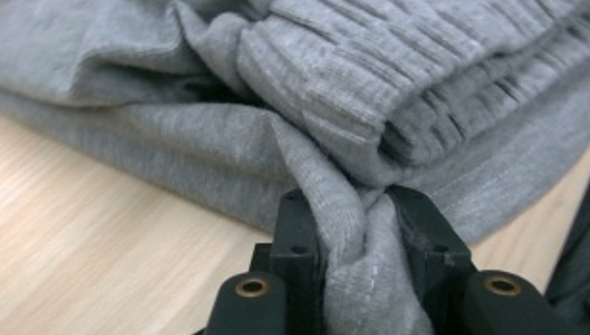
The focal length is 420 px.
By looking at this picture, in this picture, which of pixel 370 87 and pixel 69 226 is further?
pixel 69 226

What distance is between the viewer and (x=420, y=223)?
0.266ft

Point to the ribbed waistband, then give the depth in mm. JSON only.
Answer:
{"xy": [410, 67], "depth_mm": 86}

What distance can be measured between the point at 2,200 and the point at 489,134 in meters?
0.14

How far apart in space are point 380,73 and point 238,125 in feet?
0.12

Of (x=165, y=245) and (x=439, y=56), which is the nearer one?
(x=439, y=56)

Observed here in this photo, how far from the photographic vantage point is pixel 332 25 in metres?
0.09

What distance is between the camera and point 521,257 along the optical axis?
10.9 centimetres

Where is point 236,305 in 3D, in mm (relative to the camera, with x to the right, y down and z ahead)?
(-9, 21, 63)

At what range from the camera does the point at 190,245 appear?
12.0 centimetres

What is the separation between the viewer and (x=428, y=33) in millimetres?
91

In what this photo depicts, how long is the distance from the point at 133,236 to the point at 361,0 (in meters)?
0.09

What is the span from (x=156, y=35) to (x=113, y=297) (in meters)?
0.07

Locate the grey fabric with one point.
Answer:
[363, 240]

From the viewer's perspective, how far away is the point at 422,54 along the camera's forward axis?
8.9 cm

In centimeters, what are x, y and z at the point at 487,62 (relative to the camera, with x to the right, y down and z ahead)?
(4.7, -2.6, 10.0)

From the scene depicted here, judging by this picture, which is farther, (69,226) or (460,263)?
(69,226)

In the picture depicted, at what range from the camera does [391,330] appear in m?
0.07

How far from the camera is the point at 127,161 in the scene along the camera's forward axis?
0.12 metres
